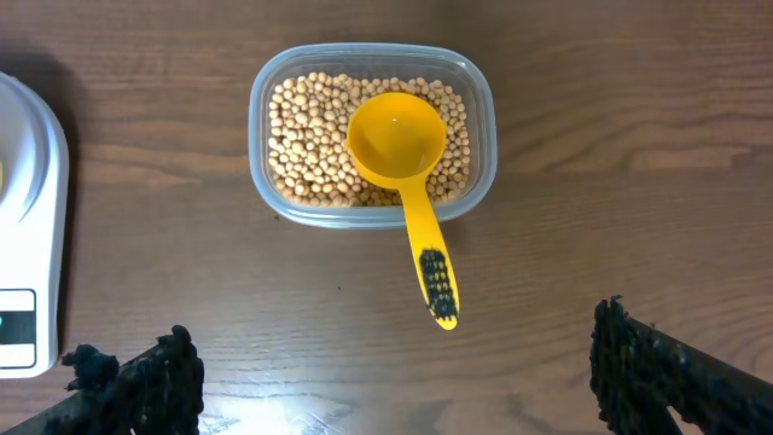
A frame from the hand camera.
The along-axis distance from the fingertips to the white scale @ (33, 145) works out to 7.4 in.
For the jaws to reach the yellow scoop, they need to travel 0.3 in to the right, 0.2 in up and 7.7 in forward.
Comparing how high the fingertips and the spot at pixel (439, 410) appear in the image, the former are higher.
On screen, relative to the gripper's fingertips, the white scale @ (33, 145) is higher.
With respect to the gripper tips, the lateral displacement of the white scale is 9.5 in to the left.
